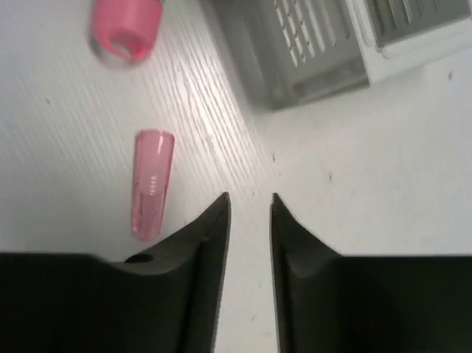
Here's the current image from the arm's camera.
Distance from the claw tips to the pink capsule case at pixel (126, 11) is estimated at 15 centimetres.
